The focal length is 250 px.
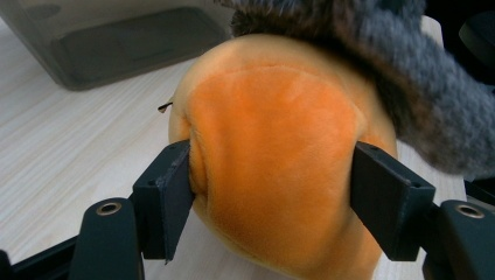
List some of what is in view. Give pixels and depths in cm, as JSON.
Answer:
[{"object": "grey box", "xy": [121, 41], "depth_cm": 22.6}, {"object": "orange plush toy", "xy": [273, 169], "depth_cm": 7.9}, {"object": "grey fuzzy cloth", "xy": [407, 98], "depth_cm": 9.6}]

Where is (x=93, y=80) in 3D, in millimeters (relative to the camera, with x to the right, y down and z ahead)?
(-147, -56, 240)

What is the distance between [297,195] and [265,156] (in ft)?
0.052

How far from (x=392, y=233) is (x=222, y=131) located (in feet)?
0.188

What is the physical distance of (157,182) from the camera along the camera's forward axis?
67 mm

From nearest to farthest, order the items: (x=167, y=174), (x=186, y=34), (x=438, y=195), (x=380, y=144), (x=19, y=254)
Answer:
(x=167, y=174), (x=380, y=144), (x=19, y=254), (x=438, y=195), (x=186, y=34)

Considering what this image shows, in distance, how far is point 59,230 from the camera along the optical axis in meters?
0.162

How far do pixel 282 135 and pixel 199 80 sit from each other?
3.4 centimetres

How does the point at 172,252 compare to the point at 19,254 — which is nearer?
the point at 172,252

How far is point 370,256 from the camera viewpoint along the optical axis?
93mm

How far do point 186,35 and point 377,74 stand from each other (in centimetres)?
21.9

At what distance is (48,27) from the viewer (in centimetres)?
19.0

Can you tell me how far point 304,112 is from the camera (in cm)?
7.9

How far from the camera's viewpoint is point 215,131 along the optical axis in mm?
83

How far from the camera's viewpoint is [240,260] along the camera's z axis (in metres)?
0.156

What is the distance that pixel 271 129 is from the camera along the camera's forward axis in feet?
0.261

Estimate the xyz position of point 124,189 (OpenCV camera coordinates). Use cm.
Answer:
(-8.8, 3.6, 18.1)

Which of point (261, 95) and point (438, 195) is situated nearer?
point (261, 95)
